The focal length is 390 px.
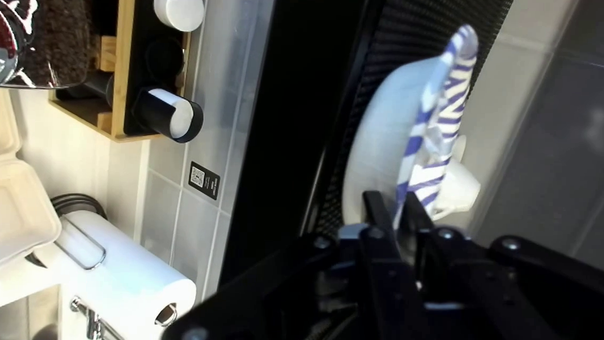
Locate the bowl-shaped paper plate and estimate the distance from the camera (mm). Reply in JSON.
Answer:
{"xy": [381, 135], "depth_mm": 164}

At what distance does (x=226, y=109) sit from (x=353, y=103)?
512 mm

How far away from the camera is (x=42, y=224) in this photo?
2.280 feet

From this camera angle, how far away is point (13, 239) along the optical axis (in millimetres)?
685

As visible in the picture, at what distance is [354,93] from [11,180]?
72.4 centimetres

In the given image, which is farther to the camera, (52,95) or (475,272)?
(52,95)

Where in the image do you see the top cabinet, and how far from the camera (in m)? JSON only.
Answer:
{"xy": [304, 81], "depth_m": 0.185}

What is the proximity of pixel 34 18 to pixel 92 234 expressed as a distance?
38.9 cm

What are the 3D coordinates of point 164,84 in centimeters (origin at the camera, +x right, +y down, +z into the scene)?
(-22.4, -14.0, 65.0)

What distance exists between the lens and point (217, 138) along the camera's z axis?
694 mm

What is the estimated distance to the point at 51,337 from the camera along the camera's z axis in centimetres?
111.5

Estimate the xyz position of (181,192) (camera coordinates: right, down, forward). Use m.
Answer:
(-0.236, 0.045, 0.774)

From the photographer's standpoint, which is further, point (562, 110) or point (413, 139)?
point (562, 110)

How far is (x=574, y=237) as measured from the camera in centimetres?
42.2

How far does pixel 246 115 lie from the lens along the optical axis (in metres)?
0.65

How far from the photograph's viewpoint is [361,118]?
197mm

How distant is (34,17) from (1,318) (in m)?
0.85

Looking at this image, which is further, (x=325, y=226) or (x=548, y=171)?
(x=548, y=171)

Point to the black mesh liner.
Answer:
(408, 23)

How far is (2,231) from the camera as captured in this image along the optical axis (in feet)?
2.23
